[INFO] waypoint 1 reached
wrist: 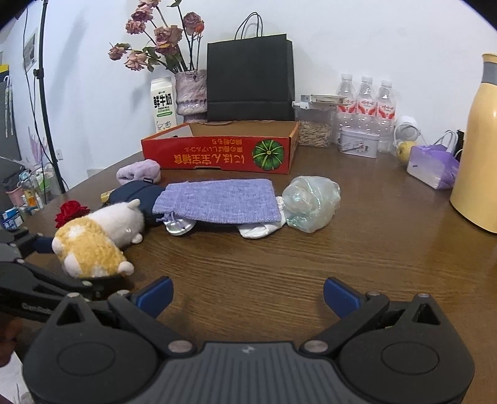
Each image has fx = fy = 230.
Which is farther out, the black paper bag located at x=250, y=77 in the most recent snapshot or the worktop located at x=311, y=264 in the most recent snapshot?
black paper bag
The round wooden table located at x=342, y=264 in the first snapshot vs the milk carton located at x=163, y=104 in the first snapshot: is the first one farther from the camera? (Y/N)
N
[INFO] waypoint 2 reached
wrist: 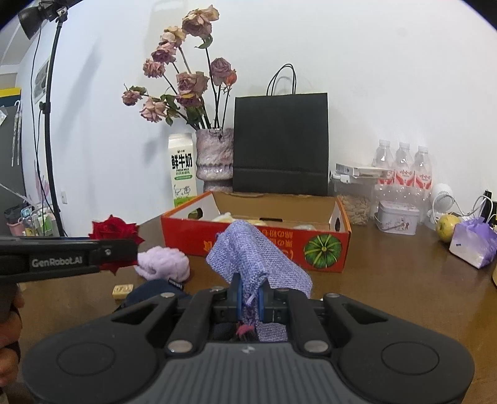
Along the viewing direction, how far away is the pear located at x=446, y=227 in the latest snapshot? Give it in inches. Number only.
15.5
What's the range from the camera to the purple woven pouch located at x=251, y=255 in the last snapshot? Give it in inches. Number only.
5.2
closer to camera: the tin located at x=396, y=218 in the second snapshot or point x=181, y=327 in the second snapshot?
point x=181, y=327 in the second snapshot
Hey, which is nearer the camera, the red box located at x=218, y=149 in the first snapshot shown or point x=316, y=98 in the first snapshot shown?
red box located at x=218, y=149 in the first snapshot shown
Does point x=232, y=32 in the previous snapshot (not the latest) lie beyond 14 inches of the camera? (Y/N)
Y
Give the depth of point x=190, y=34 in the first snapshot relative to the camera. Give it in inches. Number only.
18.3
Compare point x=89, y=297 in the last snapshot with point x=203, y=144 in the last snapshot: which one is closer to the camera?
point x=89, y=297 in the last snapshot
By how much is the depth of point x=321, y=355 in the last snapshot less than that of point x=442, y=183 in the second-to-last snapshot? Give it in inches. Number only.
11.9
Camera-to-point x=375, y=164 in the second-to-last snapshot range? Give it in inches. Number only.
19.1
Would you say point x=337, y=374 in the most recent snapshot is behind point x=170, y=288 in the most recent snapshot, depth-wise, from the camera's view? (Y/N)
N
